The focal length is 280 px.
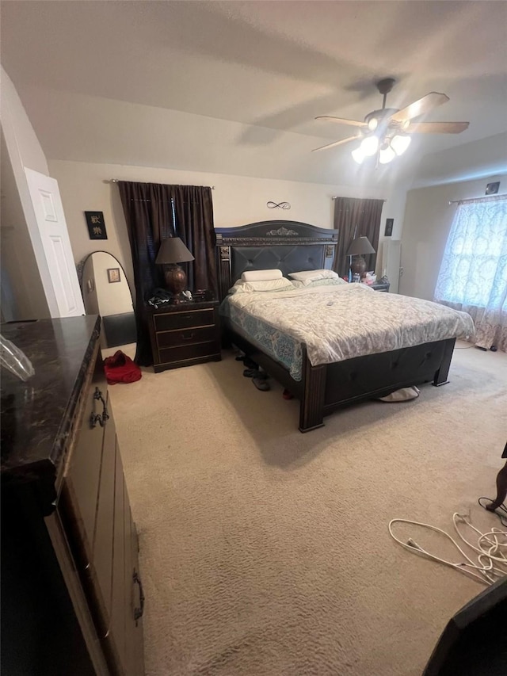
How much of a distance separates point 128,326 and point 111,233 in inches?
41.5

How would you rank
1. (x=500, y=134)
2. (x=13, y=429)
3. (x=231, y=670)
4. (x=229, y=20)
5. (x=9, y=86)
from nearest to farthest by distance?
1. (x=13, y=429)
2. (x=231, y=670)
3. (x=229, y=20)
4. (x=9, y=86)
5. (x=500, y=134)

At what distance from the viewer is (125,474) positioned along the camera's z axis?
1780 mm

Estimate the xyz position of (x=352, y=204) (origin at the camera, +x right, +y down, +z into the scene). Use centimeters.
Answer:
(149, -202, 421)

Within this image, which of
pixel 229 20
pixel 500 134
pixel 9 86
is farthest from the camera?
pixel 500 134

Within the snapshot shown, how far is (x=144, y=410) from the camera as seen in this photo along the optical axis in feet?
7.93

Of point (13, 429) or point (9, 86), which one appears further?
point (9, 86)

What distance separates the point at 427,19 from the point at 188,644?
3186mm

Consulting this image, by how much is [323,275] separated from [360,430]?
7.57 ft

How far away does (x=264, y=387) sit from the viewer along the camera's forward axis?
8.81ft

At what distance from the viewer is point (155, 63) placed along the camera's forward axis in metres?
1.87

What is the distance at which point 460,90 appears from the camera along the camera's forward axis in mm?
2273

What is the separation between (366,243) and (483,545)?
369 centimetres

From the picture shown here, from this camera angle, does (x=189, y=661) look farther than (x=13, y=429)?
Yes

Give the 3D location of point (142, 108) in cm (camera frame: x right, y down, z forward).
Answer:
(-97, -199, 242)

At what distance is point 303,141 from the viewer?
10.3 ft

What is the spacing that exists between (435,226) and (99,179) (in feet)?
15.1

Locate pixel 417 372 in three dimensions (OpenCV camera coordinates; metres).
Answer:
(1.51, 0.31, 2.56)

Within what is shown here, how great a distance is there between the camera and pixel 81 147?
271 centimetres

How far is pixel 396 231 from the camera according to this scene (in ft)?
15.7

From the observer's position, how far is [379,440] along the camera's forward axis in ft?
6.66

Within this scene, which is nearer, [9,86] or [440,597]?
[440,597]

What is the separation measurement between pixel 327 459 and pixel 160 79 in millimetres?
2943
